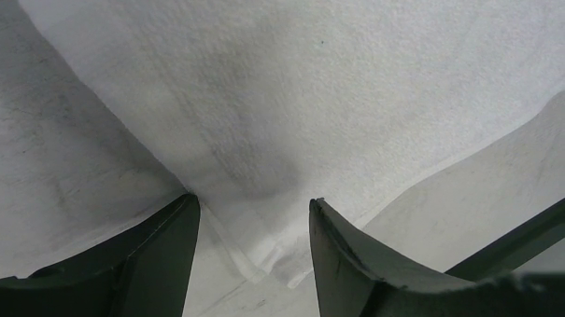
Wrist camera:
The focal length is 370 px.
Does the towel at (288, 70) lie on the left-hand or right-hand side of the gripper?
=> Confirmed: right.
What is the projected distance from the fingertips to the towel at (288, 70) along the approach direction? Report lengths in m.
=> Roughly 0.025 meters ahead of the tips.
